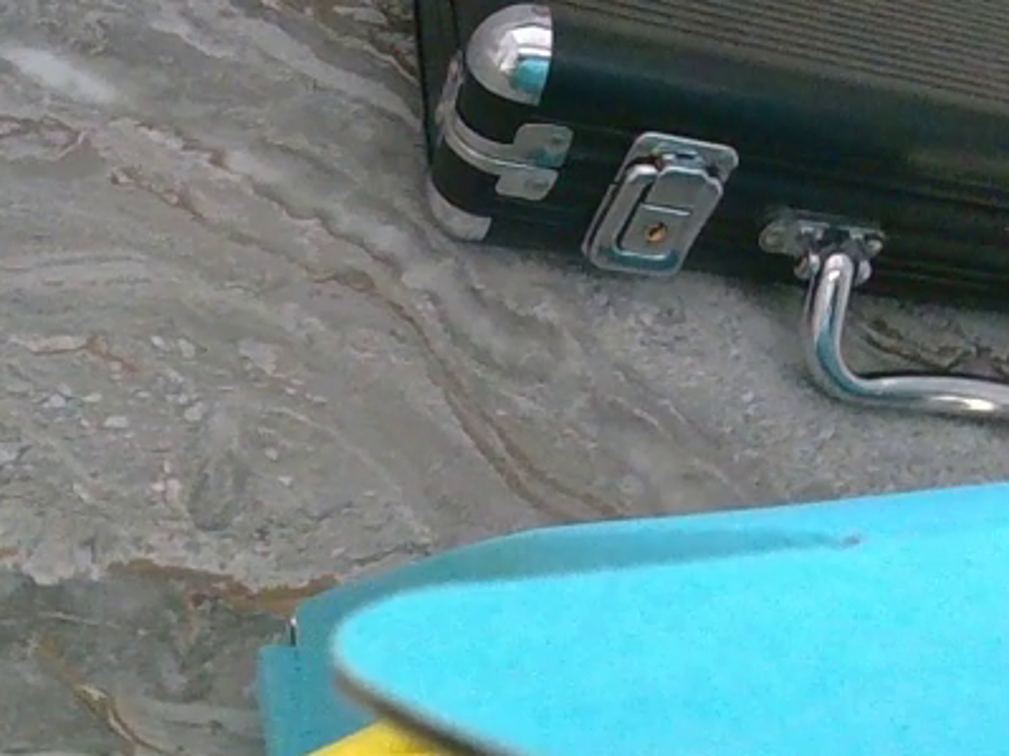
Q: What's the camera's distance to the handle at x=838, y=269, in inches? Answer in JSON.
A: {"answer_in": 9.9}
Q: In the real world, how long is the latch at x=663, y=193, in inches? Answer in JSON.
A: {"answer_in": 1.5}
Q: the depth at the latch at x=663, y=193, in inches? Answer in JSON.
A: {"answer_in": 9.2}
